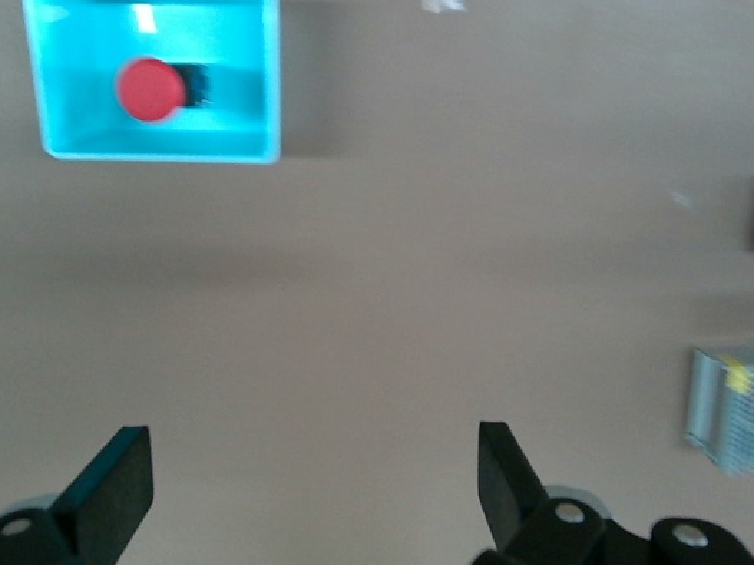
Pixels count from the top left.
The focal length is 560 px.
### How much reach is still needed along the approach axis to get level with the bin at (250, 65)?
Roughly 251 millimeters ahead of the tips.

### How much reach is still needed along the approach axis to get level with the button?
Roughly 177 millimeters ahead of the tips.

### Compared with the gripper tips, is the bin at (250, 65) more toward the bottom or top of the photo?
The bin at (250, 65) is closer to the top edge than the gripper tips.

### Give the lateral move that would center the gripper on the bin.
Maybe 64 millimeters to the left.

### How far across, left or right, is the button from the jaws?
Looks like 110 millimeters to the left.

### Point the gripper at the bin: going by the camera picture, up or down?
Shift up.

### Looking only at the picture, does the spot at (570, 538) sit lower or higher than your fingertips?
In the picture, the spot at (570, 538) appears lower than the fingertips.

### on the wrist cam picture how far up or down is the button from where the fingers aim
Move 128 millimeters up.

